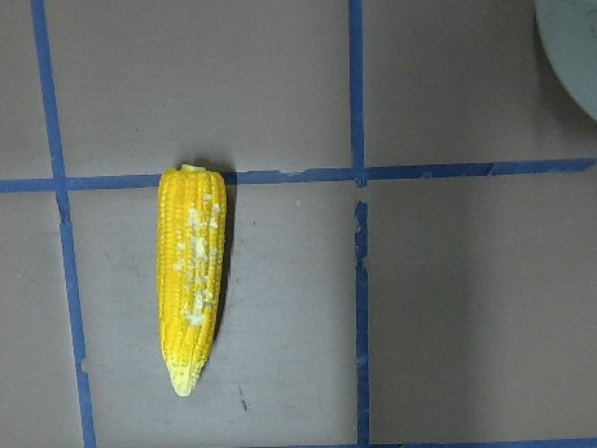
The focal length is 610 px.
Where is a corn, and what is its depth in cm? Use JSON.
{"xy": [192, 192], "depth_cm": 43.2}
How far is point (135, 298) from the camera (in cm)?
49.4
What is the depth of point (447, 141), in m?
0.46
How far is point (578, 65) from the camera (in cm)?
39.2
